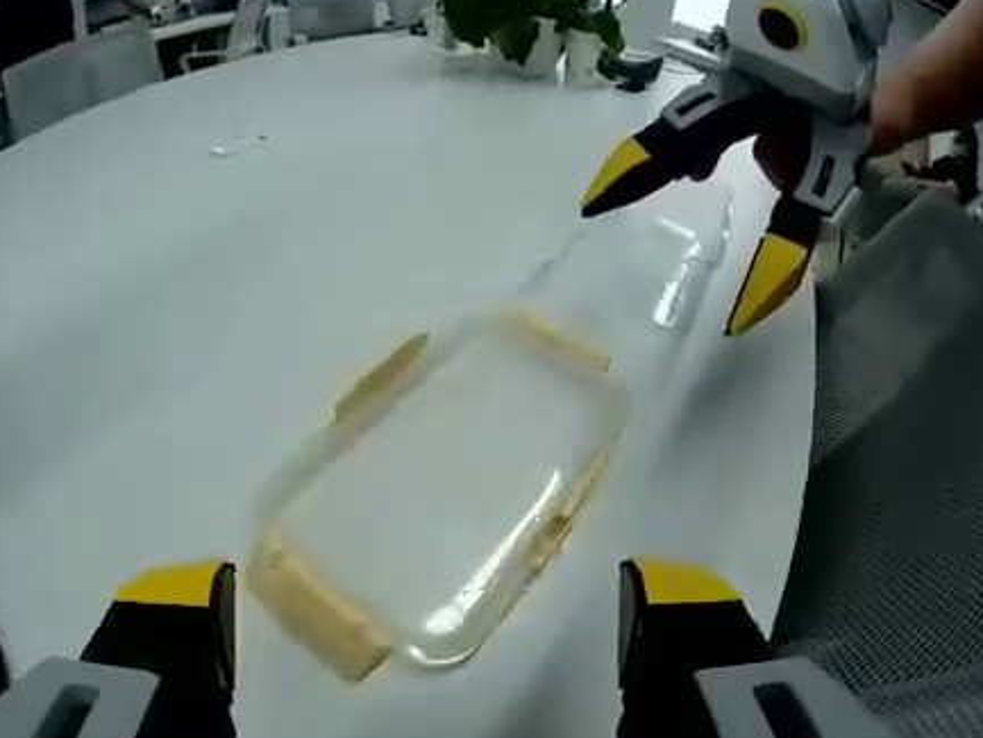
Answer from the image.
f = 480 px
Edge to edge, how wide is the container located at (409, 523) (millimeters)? 111 mm
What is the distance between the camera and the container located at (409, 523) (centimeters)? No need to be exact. 19 cm
